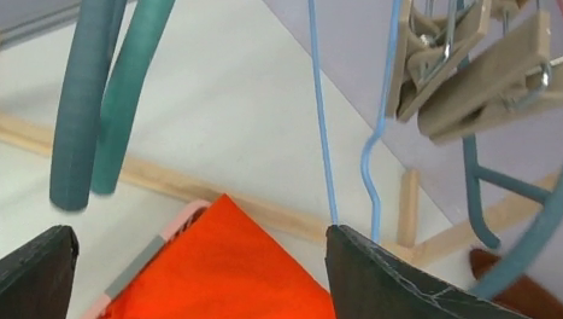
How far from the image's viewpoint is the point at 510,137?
633mm

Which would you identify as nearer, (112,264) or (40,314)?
(40,314)

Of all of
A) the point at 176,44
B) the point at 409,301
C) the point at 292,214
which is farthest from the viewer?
the point at 176,44

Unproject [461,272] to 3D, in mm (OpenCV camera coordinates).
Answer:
(231, 149, 718)

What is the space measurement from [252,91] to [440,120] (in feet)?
1.759

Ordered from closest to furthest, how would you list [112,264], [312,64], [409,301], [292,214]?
[409,301]
[112,264]
[292,214]
[312,64]

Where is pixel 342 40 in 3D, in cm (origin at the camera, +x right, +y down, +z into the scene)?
(8.2, -16.4, 74.8)

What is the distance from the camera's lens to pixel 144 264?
49.8 centimetres

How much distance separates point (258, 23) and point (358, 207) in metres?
0.319

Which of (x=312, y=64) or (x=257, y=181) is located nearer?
(x=257, y=181)

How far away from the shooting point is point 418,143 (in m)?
0.731

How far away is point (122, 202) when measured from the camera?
60.3cm

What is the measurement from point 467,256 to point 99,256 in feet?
1.573

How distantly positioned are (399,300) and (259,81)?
26.60 inches

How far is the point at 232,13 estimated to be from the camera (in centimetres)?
80.0

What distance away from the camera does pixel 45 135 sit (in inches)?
23.41

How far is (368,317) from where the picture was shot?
11.5 cm

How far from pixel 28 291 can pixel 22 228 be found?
20.17 inches

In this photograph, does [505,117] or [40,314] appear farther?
[505,117]

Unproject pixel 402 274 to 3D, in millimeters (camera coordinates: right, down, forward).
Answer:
(23, 23, 107)

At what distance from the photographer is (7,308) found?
90 mm

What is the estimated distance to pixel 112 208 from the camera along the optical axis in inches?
23.47

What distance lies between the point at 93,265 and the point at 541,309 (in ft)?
1.757
